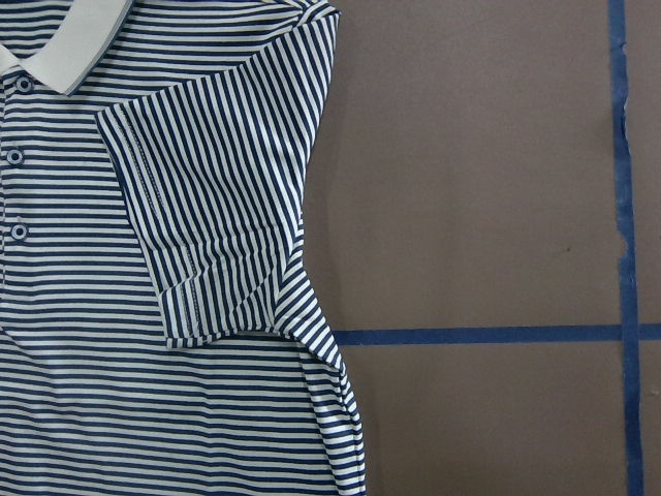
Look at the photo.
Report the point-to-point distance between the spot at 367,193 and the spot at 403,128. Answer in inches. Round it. around 2 in
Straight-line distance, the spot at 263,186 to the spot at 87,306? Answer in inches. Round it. around 6 in
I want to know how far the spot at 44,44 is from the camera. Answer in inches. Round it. around 13 in
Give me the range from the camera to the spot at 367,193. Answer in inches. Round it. around 12 in
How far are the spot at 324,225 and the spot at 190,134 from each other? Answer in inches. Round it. around 4 in
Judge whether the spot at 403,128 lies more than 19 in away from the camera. nope
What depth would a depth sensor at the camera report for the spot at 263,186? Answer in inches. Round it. around 12 in
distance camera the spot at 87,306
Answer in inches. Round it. around 12 in
